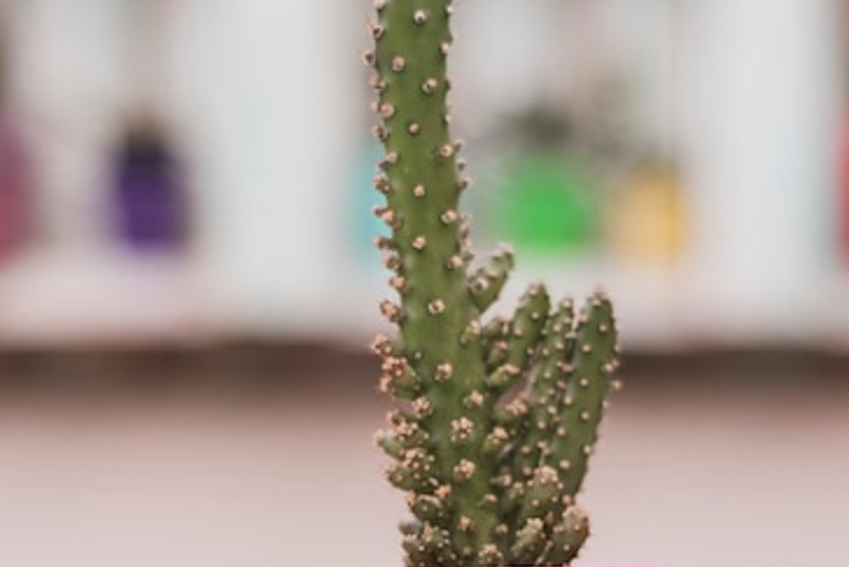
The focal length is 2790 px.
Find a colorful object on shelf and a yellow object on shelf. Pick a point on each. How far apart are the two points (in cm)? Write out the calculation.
Colorful object on shelf: at (148, 190), depth: about 245.1 cm
Yellow object on shelf: at (647, 218), depth: about 247.7 cm
Offset across the image: about 44.0 cm
Depth offset = 247.7 - 245.1 = 2.6 cm
Straight-line distance = sqrt(offset across the image^2 + depth offset^2) = sqrt(44.0^2 + 2.6^2) = 44.1 cm
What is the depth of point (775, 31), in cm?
239.9
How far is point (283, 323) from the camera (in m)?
2.401
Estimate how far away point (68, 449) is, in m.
2.620
